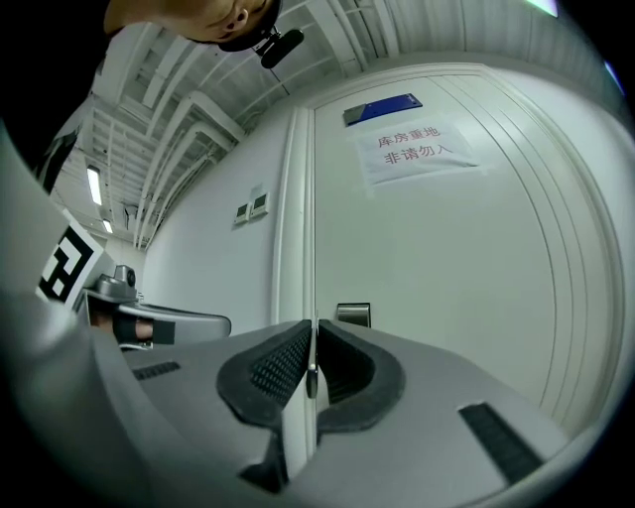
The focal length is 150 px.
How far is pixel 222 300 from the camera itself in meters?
0.517

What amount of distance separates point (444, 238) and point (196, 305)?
100.2 centimetres

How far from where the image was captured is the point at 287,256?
0.392 meters

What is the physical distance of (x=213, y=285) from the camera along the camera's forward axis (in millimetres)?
572

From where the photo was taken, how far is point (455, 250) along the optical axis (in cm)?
23.5

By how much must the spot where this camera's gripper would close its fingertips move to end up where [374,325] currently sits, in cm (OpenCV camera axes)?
(12.0, 9.8, 16.8)

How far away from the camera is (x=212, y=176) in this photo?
3.254 feet

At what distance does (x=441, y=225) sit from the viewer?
25.8 centimetres

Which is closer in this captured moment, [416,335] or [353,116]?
[416,335]

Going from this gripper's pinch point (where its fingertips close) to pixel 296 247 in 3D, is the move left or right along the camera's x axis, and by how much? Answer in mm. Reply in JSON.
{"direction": "left", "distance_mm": 52}

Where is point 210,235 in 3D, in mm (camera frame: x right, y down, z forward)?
(-575, -84, 699)

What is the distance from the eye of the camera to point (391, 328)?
0.259 metres

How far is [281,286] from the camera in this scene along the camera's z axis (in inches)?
14.68

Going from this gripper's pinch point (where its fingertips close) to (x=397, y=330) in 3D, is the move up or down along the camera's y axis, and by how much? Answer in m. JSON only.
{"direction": "down", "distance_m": 0.102}

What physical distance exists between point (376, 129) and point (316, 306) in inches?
21.99

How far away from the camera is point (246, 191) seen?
62.0 cm

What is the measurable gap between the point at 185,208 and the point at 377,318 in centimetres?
187.5

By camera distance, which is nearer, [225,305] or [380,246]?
[380,246]

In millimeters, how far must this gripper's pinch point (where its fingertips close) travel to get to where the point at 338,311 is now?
222

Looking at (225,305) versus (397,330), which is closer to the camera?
(397,330)

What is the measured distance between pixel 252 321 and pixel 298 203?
15.28 inches

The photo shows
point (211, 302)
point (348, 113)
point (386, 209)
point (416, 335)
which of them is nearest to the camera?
point (416, 335)

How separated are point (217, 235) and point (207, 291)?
0.886 feet

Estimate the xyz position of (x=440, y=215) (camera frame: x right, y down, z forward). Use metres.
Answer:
(0.258, -0.075, 0.263)

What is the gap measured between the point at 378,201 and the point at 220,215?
0.751m

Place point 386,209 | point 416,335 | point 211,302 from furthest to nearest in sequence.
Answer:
point 211,302 → point 386,209 → point 416,335

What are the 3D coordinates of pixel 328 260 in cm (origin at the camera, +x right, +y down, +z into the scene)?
(2.5, 2.2, 35.9)
